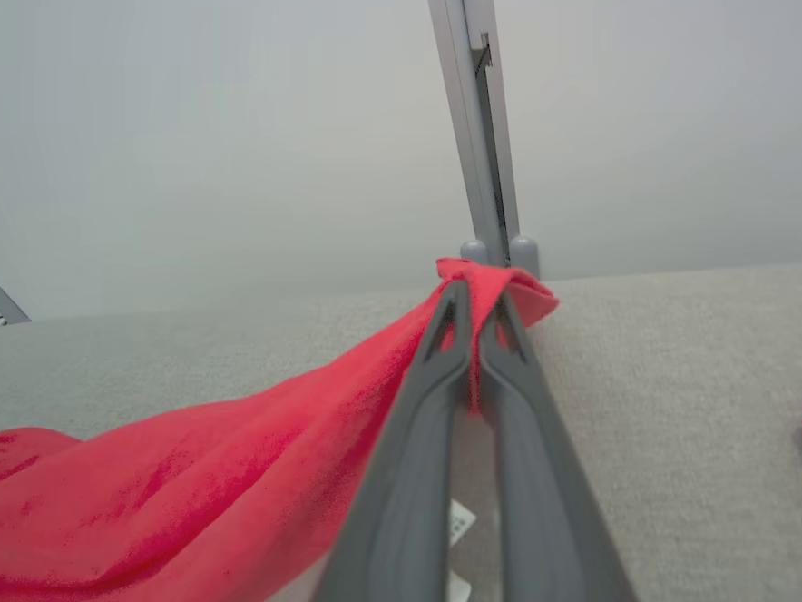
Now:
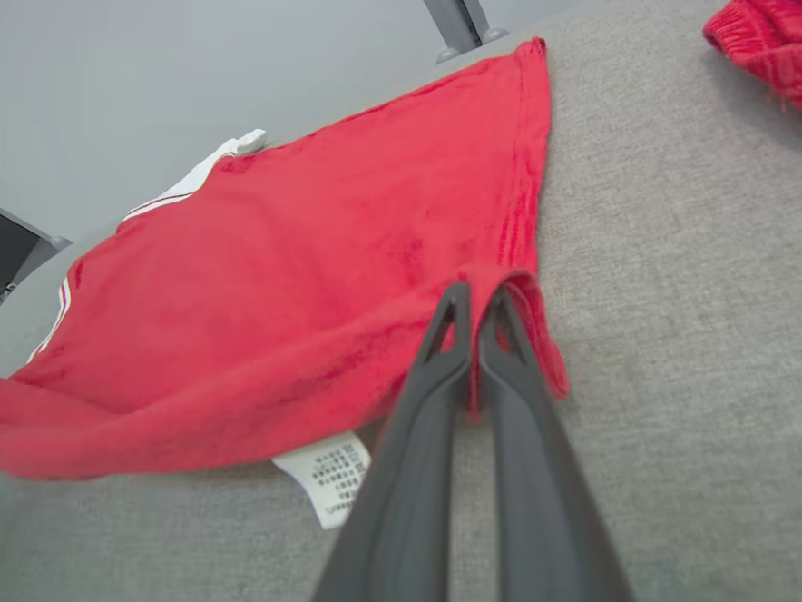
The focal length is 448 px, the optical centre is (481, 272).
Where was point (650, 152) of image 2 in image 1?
[752, 562]
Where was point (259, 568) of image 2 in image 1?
out of view
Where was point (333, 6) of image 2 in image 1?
[380, 174]
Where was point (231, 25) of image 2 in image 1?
[274, 158]
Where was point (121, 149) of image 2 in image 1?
[105, 224]
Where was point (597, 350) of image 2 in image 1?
out of view
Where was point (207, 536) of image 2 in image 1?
out of view
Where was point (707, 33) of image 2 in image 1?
out of view
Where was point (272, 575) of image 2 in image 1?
out of view
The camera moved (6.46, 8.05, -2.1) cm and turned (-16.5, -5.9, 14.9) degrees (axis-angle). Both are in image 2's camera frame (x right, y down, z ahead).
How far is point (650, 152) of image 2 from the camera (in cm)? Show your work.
Same point in image 1: (752, 562)
Lens distortion: too large to triangulate
Depth by eye ≈ 19.2 cm
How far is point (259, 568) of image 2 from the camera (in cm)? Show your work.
Same point in image 1: out of view, so can't triangulate
Depth by eye ≈ 16.1 cm
